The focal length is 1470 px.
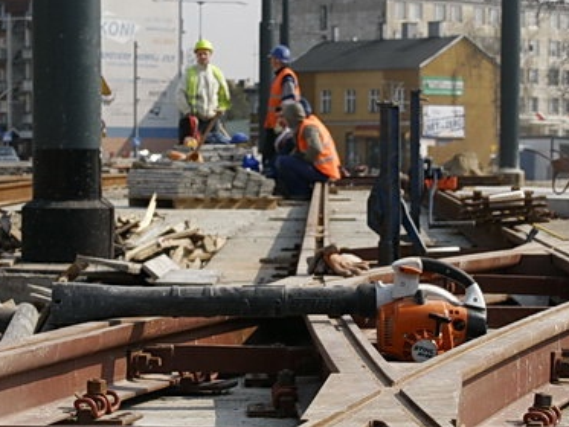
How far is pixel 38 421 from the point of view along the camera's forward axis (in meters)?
4.91

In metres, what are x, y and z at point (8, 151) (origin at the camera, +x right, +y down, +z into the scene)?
(-12.45, -2.79, 66.61)

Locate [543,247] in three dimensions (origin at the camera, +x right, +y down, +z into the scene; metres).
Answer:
(1.64, 0.22, 9.30)

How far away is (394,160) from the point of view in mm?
9211

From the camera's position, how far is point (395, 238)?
8.89 metres

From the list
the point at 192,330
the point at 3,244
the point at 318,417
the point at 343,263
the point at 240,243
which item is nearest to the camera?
the point at 318,417

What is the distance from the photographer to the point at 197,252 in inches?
429

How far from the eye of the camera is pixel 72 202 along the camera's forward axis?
29.5ft

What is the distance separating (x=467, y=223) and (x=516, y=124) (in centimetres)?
1098

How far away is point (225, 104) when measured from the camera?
22.8 meters

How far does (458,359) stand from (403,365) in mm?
187

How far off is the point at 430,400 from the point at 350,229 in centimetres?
1091

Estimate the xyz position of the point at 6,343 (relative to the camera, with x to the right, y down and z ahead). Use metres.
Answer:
(-0.95, 0.45, 5.07)

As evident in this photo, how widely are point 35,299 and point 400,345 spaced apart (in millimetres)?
2275

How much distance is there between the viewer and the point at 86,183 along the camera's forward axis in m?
8.99

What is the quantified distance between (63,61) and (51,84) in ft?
0.53

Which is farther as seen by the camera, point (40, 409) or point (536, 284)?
point (536, 284)

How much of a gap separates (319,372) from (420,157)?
554 centimetres

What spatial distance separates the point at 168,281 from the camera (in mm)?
7215

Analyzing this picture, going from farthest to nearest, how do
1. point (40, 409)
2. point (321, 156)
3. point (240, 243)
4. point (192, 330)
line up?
point (321, 156)
point (240, 243)
point (192, 330)
point (40, 409)

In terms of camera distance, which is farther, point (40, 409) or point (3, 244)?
point (3, 244)

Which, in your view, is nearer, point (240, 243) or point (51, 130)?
point (51, 130)

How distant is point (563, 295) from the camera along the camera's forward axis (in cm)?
826
